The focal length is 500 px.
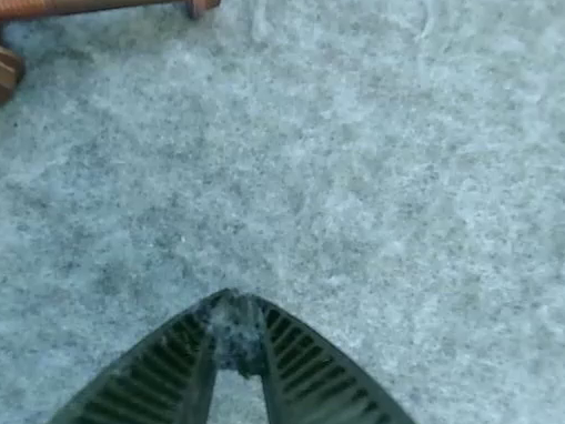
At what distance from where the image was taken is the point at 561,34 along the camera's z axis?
0.150 metres

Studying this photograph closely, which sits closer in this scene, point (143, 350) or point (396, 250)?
point (143, 350)

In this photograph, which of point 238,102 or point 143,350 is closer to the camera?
point 143,350

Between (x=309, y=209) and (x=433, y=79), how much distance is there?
0.053 m

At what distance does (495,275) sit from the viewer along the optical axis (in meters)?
0.139

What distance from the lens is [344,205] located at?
0.461 ft

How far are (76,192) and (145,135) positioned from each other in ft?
0.082

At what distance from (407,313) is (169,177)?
0.249ft

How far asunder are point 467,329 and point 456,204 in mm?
34

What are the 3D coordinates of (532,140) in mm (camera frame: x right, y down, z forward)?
(72, -21, 145)

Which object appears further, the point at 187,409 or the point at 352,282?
the point at 352,282

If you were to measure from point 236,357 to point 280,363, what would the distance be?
15 millimetres

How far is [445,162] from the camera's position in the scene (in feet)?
0.470

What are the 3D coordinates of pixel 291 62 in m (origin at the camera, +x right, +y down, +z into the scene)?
(0.003, -0.044, 0.146)

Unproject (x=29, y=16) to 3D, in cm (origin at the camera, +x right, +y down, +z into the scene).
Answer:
(-6.8, -5.3, 13.4)

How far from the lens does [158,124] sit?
0.143 m

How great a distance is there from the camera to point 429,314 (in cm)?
13.7

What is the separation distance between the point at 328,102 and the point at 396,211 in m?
0.037

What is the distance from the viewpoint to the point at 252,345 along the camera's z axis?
0.111m

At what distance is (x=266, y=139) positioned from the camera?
0.468 feet

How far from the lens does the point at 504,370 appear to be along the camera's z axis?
5.34 inches
